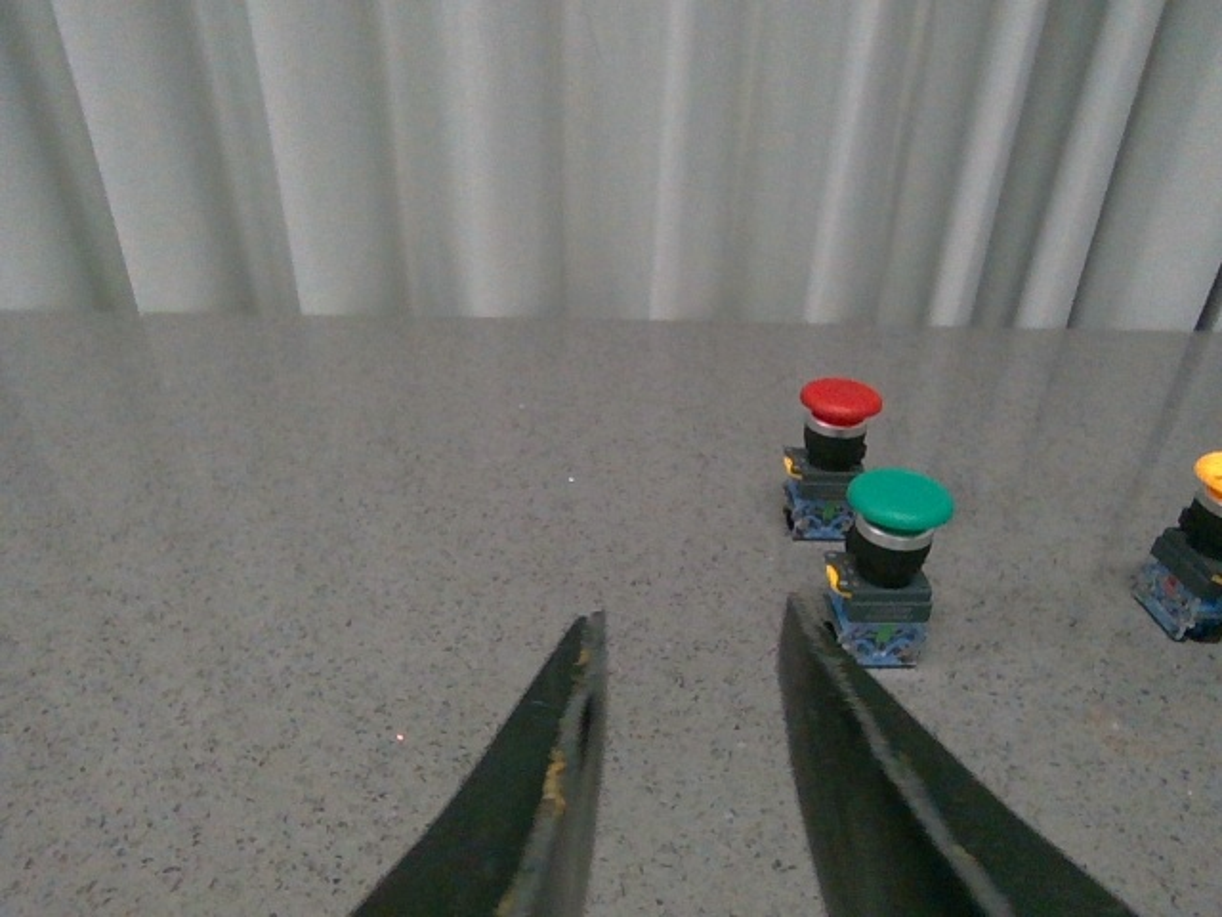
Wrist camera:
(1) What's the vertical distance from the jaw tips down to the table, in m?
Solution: About 0.150 metres.
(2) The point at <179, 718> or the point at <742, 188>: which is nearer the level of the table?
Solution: The point at <179, 718>.
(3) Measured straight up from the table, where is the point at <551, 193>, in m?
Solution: About 0.100 metres.
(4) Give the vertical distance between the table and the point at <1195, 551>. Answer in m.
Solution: About 0.038 metres.
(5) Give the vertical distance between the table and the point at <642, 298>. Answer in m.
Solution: About 0.016 metres.
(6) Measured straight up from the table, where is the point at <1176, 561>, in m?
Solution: About 0.030 metres.
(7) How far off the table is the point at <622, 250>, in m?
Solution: About 0.055 metres.
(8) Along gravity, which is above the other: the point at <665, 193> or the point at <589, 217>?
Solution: The point at <665, 193>.
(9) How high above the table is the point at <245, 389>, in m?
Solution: About 0.000 metres.
